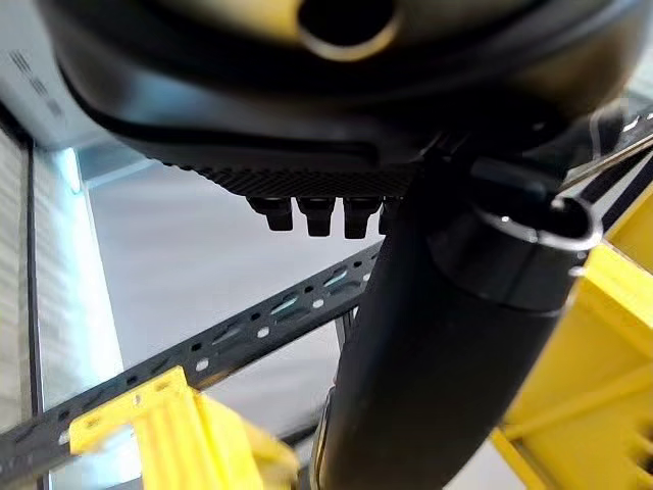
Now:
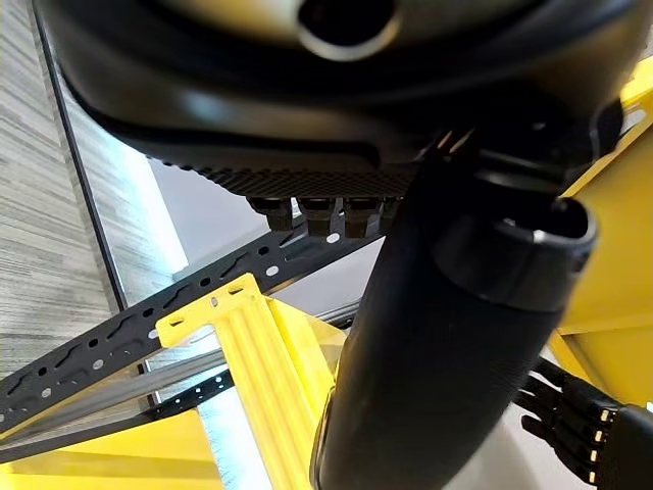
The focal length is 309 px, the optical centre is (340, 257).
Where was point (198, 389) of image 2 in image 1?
out of view
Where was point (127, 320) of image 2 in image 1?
[38, 425]
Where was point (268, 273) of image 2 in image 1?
[198, 368]
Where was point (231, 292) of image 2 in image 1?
[156, 388]
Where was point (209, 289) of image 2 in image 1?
[134, 386]
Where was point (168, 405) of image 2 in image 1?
out of view
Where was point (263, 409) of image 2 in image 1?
out of view
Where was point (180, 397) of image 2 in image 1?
out of view
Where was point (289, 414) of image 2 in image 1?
out of view
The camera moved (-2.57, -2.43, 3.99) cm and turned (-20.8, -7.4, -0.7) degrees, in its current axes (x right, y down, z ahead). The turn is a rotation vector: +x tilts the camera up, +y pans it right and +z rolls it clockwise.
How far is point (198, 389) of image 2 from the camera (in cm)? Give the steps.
Match in image 1: out of view, so can't triangulate
Depth by eye ≈ 69.8 cm
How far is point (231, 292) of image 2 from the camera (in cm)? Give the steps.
Match in image 1: (156, 388)
Lens distortion: small
Corrected for the turn = (156, 388) rotated by (20.8, 7.4, 0.7) degrees = (217, 263)
Disparity in y = 263 − 292 = -29 px
Pixels from centre = 263 − 257 = 6 px
Depth = (focal length × move down − pixels from centre × move ahead) / disparity = (309 × (-2.43) − 6 × 3.99) / (-29) = (-750.87 − 23.94) / (-29) = -774.81 / (-29) = 26.7 cm
